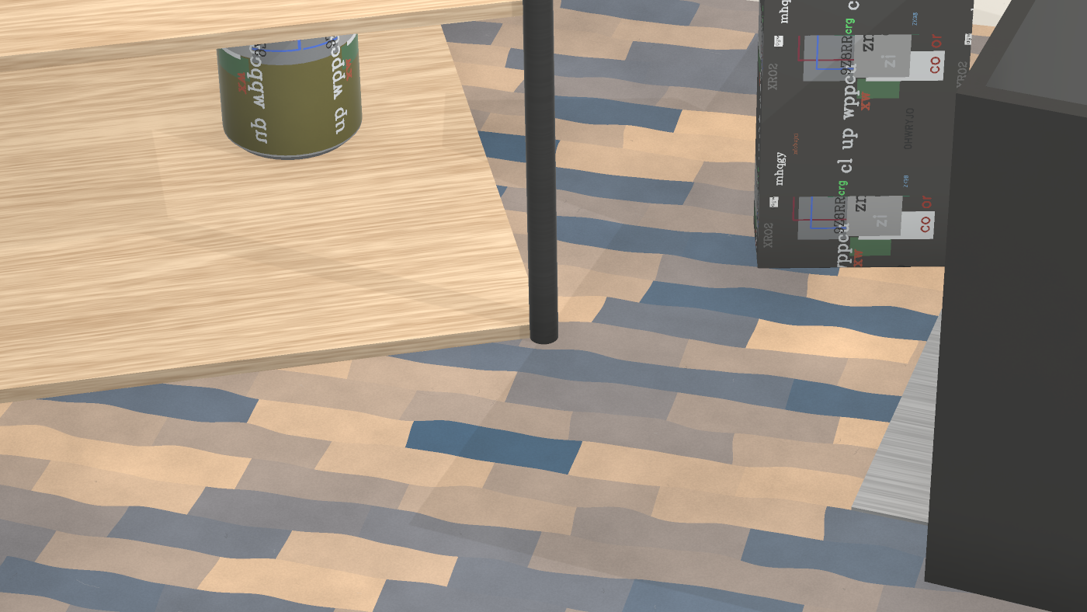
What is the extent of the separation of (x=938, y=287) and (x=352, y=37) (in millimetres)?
295

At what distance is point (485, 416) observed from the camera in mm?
1355

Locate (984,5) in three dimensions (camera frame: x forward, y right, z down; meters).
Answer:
(1.888, 0.257, -0.175)

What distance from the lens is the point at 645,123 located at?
1.550m

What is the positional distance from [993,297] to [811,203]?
25.5 centimetres

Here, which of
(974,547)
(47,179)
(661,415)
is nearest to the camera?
(974,547)

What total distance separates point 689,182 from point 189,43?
30.3 cm

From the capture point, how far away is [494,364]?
138.7 cm

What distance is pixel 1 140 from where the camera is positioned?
1.533m

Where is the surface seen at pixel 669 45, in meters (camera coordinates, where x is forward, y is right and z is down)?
(1.612, 0.063, -0.130)

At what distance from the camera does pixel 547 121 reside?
1.337 meters

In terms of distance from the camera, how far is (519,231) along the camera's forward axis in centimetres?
147.3

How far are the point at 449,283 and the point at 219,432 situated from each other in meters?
0.136

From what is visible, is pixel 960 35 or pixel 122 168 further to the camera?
pixel 122 168

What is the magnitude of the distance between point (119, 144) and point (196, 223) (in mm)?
82

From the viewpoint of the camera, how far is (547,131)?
1.339m

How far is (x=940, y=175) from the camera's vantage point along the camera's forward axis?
1.416 m

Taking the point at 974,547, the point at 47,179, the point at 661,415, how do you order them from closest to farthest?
the point at 974,547 → the point at 661,415 → the point at 47,179

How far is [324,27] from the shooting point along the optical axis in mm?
1299

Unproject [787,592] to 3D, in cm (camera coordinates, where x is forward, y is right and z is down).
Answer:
(125.7, 9.5, 11.1)

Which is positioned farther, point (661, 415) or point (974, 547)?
point (661, 415)

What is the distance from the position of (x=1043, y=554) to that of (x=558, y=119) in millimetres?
414
